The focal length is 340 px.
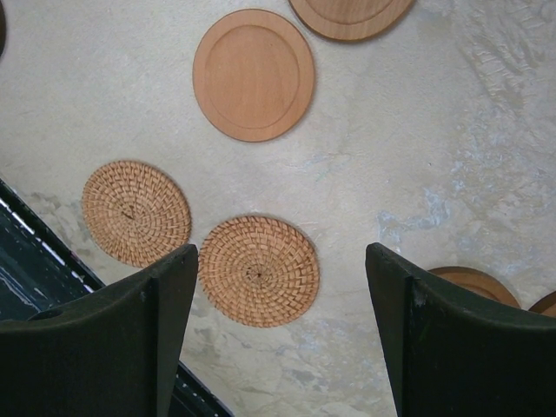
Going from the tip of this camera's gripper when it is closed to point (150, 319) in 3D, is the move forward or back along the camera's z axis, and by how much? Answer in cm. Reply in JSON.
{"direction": "back", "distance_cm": 5.1}

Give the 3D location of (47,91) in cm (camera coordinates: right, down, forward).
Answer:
(-19.4, -9.9, 27.6)

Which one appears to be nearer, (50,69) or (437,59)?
(437,59)

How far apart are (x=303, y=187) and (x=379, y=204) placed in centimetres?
6.1

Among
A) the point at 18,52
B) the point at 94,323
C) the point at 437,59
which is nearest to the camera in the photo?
the point at 94,323

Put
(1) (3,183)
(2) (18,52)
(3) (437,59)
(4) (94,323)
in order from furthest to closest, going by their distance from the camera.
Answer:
(1) (3,183)
(2) (18,52)
(3) (437,59)
(4) (94,323)

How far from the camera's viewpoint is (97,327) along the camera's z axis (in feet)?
0.232

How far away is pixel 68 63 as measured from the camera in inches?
10.47

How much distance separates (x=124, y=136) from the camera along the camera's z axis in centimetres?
27.9

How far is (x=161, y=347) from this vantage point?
0.106 metres

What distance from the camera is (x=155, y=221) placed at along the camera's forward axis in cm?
29.4

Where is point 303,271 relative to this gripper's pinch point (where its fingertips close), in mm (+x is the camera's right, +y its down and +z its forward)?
(18, 33, 139)

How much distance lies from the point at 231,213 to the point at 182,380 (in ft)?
0.645

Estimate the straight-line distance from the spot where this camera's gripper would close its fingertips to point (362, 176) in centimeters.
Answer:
13.5

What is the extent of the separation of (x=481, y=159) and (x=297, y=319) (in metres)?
0.200

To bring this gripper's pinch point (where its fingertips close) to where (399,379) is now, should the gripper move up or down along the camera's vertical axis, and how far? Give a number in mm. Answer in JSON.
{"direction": "down", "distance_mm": 37}

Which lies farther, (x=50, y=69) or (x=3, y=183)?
(x=3, y=183)

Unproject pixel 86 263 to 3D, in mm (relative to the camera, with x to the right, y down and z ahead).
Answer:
(-189, 48, 324)

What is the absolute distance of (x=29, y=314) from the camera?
13.47 inches

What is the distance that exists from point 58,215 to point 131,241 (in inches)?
2.97

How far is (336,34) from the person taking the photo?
23.0 cm

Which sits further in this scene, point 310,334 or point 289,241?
point 310,334

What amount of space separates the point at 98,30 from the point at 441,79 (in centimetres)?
25.4

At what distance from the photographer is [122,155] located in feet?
0.932

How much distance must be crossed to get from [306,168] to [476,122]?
0.126 metres

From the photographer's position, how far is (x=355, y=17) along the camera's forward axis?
0.741 feet

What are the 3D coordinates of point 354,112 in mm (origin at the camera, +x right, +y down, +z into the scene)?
(51, -73, 248)
